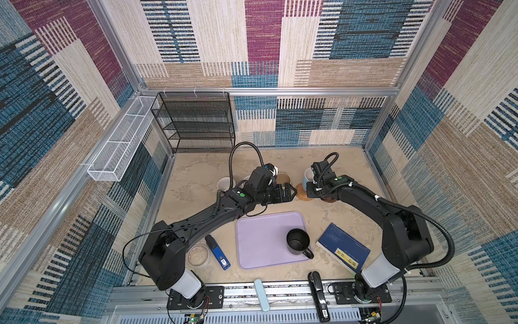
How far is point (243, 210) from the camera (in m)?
0.59
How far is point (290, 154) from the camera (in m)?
1.20
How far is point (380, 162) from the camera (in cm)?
114.5
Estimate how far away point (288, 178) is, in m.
0.98
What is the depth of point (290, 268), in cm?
81.6
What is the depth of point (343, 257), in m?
0.82
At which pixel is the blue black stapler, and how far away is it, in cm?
(223, 258), 80.0 cm
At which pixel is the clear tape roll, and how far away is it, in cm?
(198, 254), 85.0 cm
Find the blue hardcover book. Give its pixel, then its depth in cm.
(337, 243), 85.9 cm
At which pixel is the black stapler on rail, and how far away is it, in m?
(313, 277), 0.743 m
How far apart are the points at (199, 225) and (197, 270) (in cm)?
44.0
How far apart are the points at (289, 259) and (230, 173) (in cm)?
43.9
